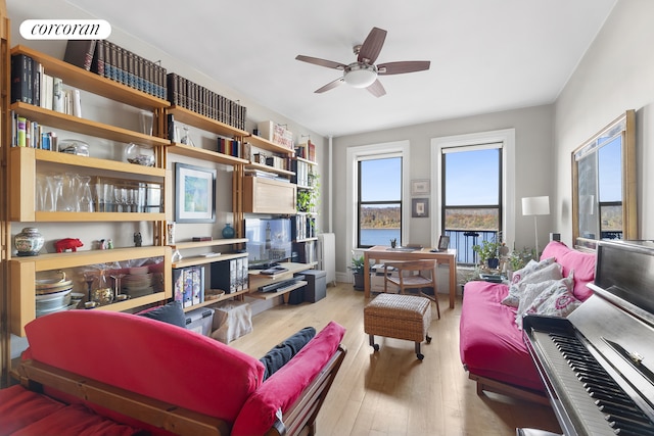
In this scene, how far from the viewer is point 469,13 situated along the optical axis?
2.03m

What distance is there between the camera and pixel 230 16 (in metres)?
2.07

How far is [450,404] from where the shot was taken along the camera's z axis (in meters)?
1.78

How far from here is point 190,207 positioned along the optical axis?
108 inches

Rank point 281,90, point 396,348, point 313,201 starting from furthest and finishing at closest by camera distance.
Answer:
point 313,201, point 281,90, point 396,348

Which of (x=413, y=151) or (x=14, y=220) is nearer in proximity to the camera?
(x=14, y=220)

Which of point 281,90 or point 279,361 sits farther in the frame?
point 281,90

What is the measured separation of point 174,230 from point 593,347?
9.55ft

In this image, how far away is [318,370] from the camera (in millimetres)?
1069

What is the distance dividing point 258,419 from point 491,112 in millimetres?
4636

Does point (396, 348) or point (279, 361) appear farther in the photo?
point (396, 348)

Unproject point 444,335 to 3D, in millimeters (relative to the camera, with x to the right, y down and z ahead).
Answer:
(1187, 1192, 2814)

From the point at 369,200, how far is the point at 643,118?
366 cm

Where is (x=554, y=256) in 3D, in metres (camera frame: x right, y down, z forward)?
(2.04, 0.35, 2.49)

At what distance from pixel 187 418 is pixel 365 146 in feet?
15.2

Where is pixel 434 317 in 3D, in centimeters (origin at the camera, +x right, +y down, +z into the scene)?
(130, 119, 333)

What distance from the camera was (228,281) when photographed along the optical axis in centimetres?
286

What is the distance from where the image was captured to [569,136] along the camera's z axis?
3000 millimetres

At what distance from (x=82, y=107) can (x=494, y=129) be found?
4.66 metres

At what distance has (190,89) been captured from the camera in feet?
8.11

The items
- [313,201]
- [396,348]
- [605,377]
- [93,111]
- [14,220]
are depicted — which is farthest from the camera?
[313,201]

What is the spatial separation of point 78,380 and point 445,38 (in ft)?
10.1

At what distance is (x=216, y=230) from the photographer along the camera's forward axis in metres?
3.05
